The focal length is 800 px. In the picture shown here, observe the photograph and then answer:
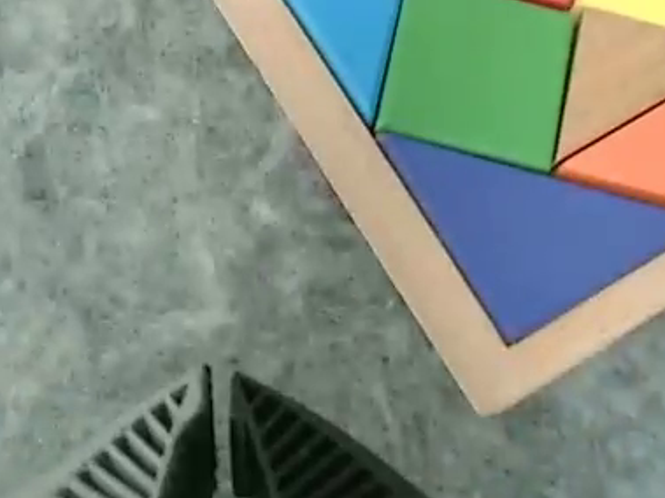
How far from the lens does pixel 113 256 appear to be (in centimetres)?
15.1

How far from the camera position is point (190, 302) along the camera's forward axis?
0.152 metres

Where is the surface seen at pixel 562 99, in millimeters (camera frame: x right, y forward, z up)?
(47, 170, 31)

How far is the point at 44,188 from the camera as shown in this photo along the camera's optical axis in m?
0.152

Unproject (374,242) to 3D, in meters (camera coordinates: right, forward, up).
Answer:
(0.008, 0.159, 0.001)

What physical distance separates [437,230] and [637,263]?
0.135 feet

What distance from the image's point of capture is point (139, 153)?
0.513ft

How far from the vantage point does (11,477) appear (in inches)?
5.51

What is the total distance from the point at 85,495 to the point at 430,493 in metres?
0.076

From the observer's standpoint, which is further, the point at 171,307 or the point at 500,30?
the point at 500,30

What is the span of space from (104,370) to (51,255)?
0.024 meters

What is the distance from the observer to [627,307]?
0.163 m

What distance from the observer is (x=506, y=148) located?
0.167m

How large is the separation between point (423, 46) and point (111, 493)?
0.112 m

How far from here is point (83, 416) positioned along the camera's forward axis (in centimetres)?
14.4

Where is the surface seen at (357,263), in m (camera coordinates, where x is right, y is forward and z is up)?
(0.005, 0.156, -0.003)

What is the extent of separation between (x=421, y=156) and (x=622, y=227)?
0.141ft

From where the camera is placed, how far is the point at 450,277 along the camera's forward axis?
0.160 m

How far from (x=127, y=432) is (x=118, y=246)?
0.053 m
